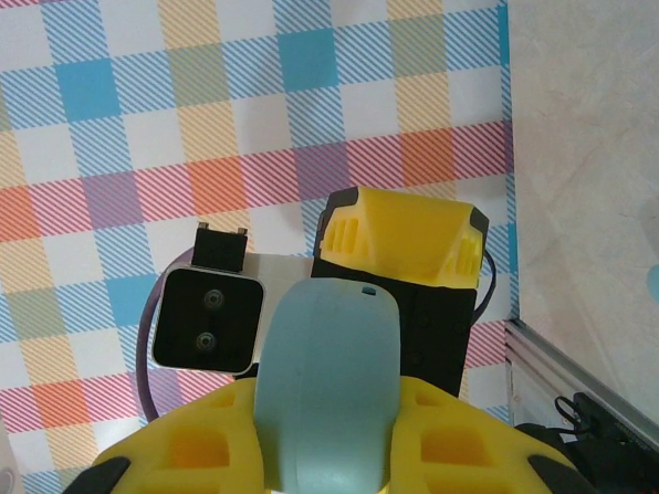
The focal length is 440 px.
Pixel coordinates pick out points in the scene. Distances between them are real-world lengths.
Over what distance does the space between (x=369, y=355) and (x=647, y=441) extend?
54.0cm

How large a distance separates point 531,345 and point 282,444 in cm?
72.4

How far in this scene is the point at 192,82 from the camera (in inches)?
26.58

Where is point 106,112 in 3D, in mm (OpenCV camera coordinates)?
(-355, -215, 676)

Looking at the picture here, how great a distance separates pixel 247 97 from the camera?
68.5cm

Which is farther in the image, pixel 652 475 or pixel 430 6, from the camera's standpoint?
pixel 430 6

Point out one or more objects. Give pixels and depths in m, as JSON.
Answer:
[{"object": "case", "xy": [324, 408], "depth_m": 0.074}]

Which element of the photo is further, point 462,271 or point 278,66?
point 278,66

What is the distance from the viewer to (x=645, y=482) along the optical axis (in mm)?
459

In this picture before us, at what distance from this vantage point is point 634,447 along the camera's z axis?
18.77 inches

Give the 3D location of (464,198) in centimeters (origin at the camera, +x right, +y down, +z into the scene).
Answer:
(22.9, -8.2, 74.0)

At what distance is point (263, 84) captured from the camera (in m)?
0.682

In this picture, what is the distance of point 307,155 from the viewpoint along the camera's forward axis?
27.90 inches

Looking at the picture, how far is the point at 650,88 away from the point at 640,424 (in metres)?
0.348

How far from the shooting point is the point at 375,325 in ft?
0.273

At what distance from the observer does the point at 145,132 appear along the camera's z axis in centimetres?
68.6

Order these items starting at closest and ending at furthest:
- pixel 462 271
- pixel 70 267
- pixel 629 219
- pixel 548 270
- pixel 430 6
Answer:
pixel 462 271, pixel 629 219, pixel 548 270, pixel 430 6, pixel 70 267

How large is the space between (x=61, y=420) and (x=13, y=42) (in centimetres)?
64.8
